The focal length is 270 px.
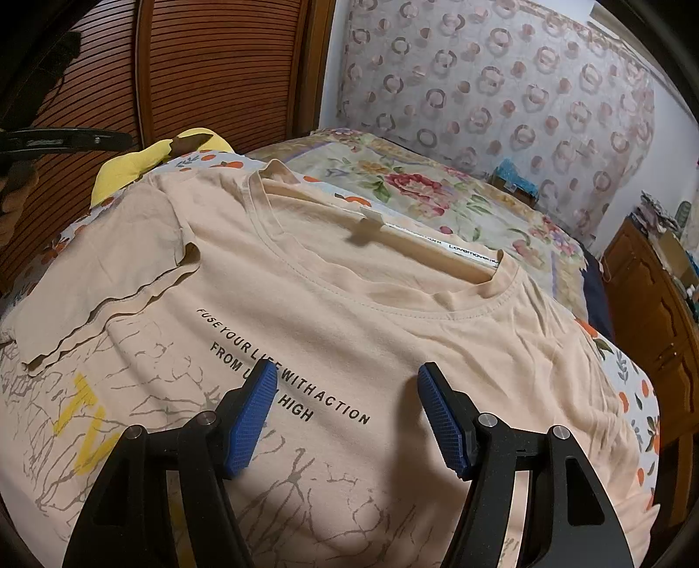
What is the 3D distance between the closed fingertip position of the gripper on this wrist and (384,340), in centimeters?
2.4

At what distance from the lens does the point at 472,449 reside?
6.4cm

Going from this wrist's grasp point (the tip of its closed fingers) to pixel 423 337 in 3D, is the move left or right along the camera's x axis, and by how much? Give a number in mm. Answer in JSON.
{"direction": "right", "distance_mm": 40}

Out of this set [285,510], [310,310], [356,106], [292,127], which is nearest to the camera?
[285,510]

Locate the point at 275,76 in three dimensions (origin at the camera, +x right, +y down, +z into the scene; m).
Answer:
(-0.298, -0.915, 0.807)

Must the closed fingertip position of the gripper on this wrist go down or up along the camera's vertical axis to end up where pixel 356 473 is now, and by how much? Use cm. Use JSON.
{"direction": "down", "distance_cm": 3.7}

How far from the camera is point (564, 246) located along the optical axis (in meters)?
0.847

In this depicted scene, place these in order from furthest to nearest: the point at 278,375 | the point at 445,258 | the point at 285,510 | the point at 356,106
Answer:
the point at 356,106, the point at 445,258, the point at 278,375, the point at 285,510

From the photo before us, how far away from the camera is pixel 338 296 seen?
15.5cm

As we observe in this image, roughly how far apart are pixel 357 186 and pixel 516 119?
137.7cm

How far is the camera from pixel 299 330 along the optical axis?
137 mm

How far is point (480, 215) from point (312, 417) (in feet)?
3.119

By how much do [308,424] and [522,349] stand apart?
132 millimetres

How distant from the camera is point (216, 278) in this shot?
5.98 inches

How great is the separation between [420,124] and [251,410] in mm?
2036

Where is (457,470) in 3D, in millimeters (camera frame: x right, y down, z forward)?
(33, 51, 63)

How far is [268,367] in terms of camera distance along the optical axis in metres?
0.107

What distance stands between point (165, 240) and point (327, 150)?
967mm

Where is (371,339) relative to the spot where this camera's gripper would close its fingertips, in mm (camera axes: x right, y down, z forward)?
(11, -15, 7)

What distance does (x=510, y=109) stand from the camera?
1.175 meters

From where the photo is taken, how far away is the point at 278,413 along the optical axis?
10.9 cm

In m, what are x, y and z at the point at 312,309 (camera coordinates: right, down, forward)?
(-0.019, 0.006, 0.146)

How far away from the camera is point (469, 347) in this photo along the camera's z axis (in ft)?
0.456

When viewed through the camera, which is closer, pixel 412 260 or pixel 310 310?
pixel 310 310

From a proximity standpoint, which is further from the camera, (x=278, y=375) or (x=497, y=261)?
(x=497, y=261)

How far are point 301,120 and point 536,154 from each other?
1.478 metres

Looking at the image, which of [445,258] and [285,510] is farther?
[445,258]
